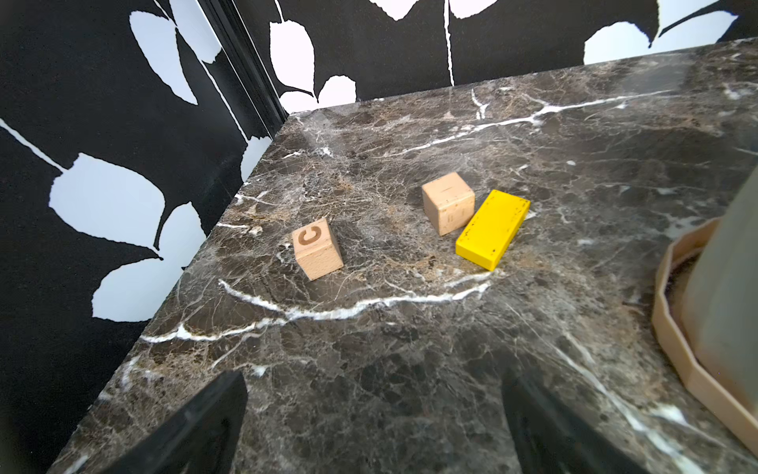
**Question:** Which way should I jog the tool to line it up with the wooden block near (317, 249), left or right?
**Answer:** left

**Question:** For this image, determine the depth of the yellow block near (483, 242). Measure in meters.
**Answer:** roughly 0.182 m

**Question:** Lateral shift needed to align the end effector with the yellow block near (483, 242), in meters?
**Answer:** right by 0.076 m

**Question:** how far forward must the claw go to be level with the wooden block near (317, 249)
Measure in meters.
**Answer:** roughly 0.106 m

